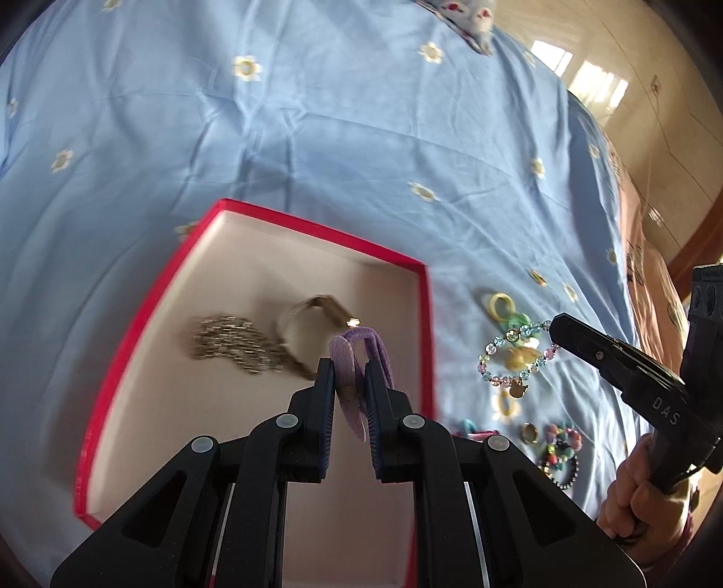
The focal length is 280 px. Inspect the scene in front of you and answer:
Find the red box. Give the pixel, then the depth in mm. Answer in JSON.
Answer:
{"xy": [424, 316], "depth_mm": 237}

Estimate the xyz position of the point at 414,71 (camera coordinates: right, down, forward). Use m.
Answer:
(0.114, -0.393, 0.357)

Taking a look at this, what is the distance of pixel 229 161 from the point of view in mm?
317

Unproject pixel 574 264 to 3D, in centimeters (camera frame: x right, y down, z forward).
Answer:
(53.1, -7.9, 49.6)

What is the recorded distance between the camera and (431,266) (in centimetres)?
29.6

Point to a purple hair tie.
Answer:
(361, 348)

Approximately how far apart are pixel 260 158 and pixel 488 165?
0.406 metres

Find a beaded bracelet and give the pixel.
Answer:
[510, 353]

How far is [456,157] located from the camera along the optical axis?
0.425m

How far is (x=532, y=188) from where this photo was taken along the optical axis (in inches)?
18.53

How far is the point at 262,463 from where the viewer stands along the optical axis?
6.1 centimetres

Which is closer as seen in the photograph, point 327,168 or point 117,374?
point 117,374

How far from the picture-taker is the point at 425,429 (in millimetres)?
74

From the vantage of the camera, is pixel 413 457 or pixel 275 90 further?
pixel 275 90

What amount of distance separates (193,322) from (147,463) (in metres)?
0.110

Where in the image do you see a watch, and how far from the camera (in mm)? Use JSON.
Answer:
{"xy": [312, 316], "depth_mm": 222}

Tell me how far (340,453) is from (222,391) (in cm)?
8.9

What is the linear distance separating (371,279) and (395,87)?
0.355 m

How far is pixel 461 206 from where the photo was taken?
1.313 ft

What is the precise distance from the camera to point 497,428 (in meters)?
0.209

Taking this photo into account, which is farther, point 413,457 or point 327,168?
point 327,168

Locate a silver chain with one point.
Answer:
(230, 339)

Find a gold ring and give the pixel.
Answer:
(528, 431)
